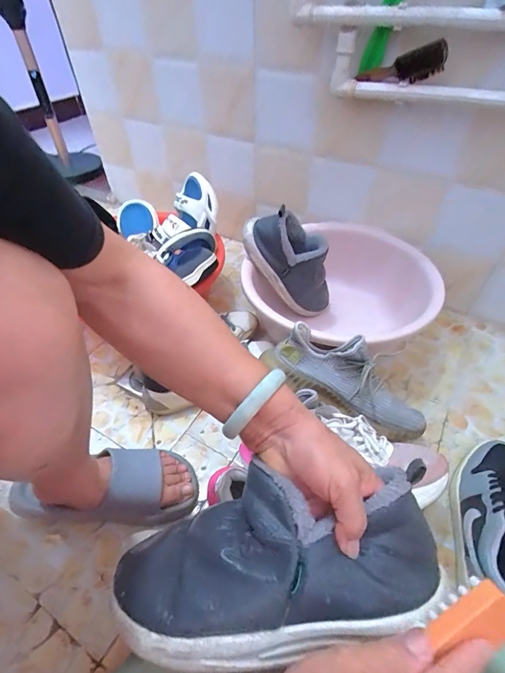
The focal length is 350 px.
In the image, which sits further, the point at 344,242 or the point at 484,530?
the point at 344,242

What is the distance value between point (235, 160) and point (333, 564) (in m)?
0.838

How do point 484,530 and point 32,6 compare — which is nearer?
point 484,530

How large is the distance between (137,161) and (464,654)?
3.714 ft

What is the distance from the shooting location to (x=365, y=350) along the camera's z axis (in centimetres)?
55.3

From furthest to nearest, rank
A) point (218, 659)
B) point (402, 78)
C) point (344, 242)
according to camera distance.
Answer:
point (344, 242) > point (402, 78) > point (218, 659)

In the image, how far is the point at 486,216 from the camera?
2.459 feet

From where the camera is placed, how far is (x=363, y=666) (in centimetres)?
20.9

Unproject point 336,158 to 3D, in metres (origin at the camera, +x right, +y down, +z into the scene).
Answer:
(0.199, -0.419, 0.830)

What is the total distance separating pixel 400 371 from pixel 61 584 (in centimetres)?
68.9

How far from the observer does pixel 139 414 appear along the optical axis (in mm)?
662

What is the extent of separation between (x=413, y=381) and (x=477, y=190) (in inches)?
16.05

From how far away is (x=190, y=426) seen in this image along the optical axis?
0.636 metres

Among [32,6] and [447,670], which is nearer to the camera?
[447,670]

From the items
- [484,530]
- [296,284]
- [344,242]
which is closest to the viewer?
[484,530]

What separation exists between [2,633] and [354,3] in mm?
978

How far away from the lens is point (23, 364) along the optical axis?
204 mm

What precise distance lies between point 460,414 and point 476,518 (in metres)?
0.215

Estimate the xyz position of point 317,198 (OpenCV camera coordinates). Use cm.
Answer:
(19.1, -40.4, 103.2)

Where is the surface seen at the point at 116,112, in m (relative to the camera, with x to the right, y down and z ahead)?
(-0.350, -0.578, 0.907)

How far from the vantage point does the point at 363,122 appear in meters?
0.674

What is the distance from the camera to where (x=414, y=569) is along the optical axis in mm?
264

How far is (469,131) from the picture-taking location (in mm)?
587
